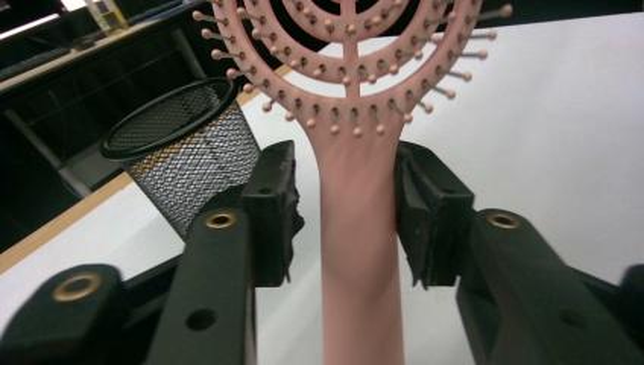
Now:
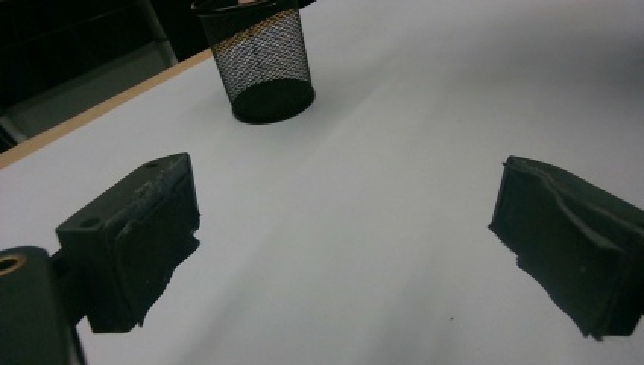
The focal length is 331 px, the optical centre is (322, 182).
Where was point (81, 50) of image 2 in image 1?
[130, 98]
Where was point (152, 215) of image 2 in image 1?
on the gripper
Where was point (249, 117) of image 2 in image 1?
hidden
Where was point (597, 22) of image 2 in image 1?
out of view
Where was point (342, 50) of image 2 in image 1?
hidden
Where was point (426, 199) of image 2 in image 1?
out of view
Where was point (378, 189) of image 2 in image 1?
out of view
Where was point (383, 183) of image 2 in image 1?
out of view
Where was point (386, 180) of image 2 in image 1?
out of view
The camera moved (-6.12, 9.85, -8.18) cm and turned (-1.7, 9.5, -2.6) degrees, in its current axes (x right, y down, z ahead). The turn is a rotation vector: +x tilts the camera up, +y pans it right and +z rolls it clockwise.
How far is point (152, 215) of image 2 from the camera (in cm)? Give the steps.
In image 1: it moves with the camera, so can't triangulate
Estimated depth ≈ 7.4 cm
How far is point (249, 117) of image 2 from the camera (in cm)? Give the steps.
In image 1: hidden, so can't triangulate
Estimated depth ≈ 30.3 cm
